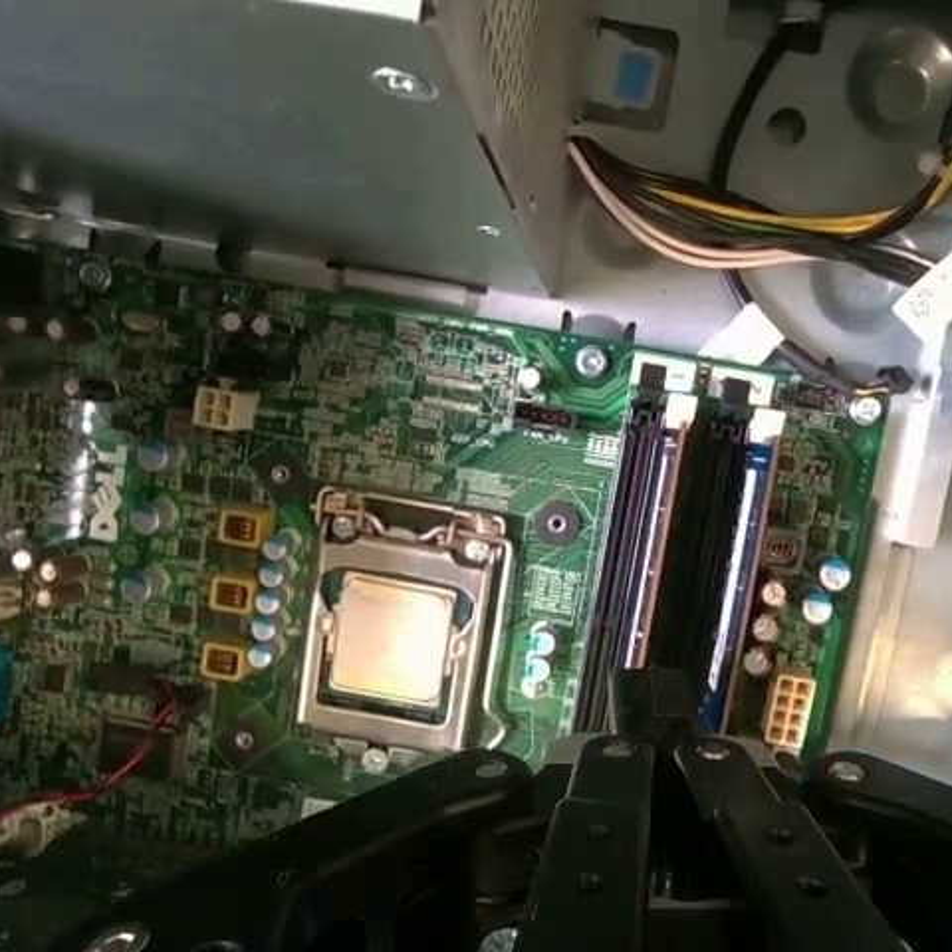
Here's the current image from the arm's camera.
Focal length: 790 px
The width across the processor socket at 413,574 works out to 5.0 cm.
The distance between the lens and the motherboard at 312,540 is 20.8 cm.
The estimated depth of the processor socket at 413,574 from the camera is 20.6 cm.
